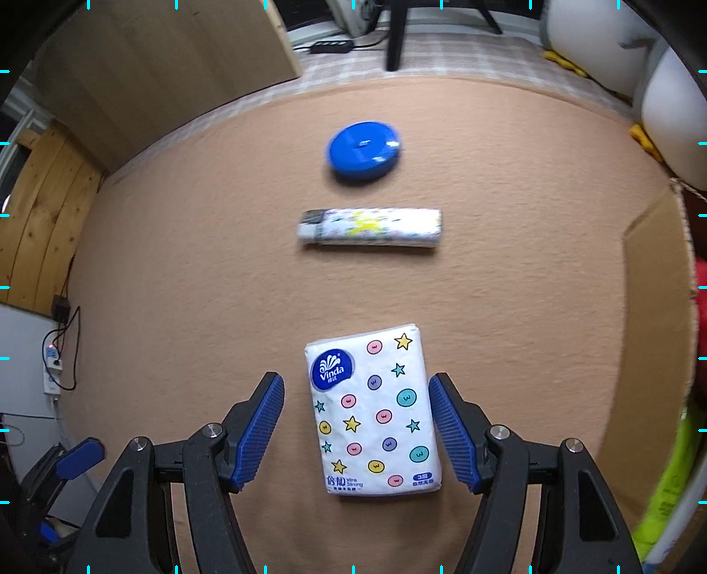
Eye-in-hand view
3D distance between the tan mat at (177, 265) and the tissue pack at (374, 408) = 8 inches
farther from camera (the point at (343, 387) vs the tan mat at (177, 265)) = The tan mat at (177, 265)
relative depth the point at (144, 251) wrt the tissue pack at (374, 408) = 5 inches
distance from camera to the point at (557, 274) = 5 inches
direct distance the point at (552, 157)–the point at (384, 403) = 8 inches
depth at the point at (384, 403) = 4 inches
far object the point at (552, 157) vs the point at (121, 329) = The point at (121, 329)
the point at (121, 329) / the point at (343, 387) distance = 11 inches
